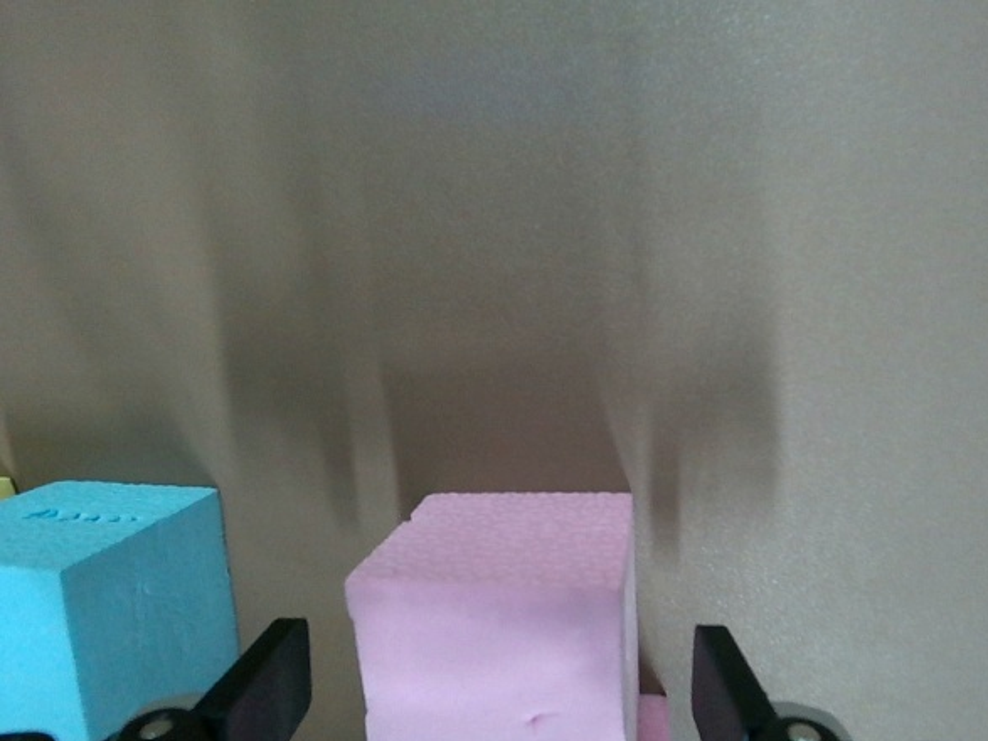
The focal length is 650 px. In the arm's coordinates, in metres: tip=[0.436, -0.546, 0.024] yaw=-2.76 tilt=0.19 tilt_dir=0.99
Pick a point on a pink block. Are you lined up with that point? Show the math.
Pink block: at (499, 649)
Where the gripper would land: (502, 658)
Offset right in the image: about 0.006 m
Offset up in the image: about 0.021 m
Image right, in the arm's axes = (cos(yaw), sin(yaw)) = (cos(-2.76), sin(-2.76)) = (-0.928, -0.372)
Image up, in the arm's axes = (-sin(yaw), cos(yaw)) = (0.372, -0.928)
Move = offset right * image right + offset up * image up = 0.006 * (-0.928, -0.372) + 0.021 * (0.372, -0.928) = (0.002, -0.022) m
New position = tip + move = (0.436, -0.546) + (0.002, -0.022) = (0.438, -0.568) m
Length of the move = sqrt(0.002^2 + (-0.022)^2) = 0.022 m
Lined up (within 0.02 m)? 0.022 >= 0.02, so no
